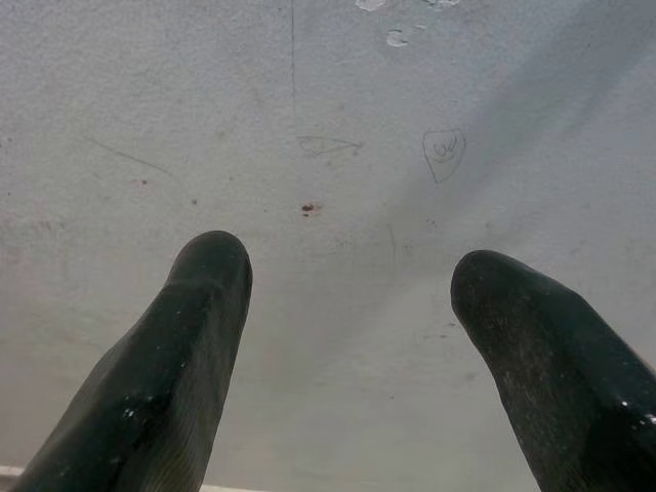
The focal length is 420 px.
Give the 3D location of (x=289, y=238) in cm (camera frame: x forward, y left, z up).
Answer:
(36.2, 3.7, 0.7)

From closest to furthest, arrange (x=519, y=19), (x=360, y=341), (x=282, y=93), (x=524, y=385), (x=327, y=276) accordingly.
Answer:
(x=524, y=385) → (x=519, y=19) → (x=282, y=93) → (x=327, y=276) → (x=360, y=341)

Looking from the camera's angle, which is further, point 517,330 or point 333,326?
point 333,326

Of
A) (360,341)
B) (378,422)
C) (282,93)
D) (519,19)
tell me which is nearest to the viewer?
(519,19)

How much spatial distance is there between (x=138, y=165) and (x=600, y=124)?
0.341m

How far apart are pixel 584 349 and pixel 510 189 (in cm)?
27.9

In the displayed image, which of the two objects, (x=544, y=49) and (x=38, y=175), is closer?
(x=544, y=49)

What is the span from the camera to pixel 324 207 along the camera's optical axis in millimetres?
341

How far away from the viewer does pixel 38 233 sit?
1.251ft

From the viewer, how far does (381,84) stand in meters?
0.279

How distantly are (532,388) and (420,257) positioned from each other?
294mm

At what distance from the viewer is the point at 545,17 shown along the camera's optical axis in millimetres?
249

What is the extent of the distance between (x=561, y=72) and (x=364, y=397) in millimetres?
383

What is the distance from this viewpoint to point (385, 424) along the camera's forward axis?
0.523 m

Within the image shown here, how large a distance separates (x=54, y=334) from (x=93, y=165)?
0.247 meters

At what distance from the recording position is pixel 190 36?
26.8 cm

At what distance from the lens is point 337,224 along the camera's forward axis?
13.77 inches

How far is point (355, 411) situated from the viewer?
512 mm

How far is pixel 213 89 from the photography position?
0.946 feet

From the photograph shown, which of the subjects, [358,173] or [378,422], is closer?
[358,173]

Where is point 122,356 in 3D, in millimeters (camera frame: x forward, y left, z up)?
(61, 31, -16)

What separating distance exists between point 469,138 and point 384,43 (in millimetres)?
90

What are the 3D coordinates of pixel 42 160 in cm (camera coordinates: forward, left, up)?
(33.4, 23.4, 7.0)
